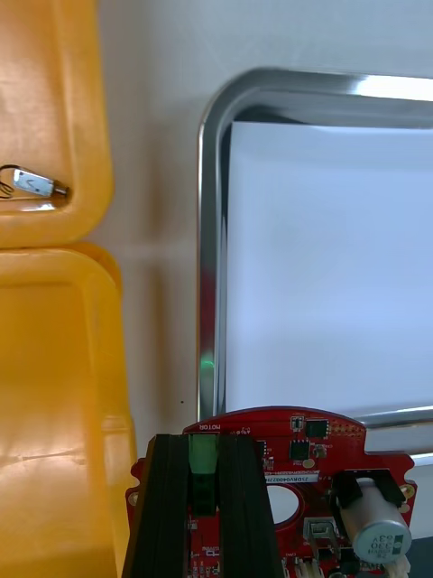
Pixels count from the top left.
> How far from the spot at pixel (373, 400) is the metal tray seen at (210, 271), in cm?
Somewhere around 17.6 centimetres.
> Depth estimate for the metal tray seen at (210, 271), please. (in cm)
Depth: 20.2 centimetres.
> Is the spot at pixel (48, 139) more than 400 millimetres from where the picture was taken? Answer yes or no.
No
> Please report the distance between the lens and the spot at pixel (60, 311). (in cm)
Its depth is about 22.3 centimetres.
